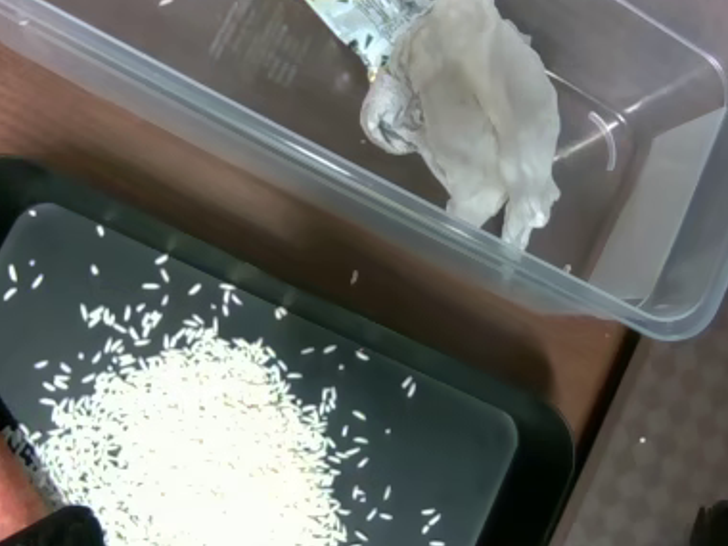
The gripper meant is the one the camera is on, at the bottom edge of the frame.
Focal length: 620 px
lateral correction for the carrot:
15 cm to the left
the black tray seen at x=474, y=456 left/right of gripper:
right
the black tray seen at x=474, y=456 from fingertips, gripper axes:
4 cm to the right / 12 cm down / 17 cm forward
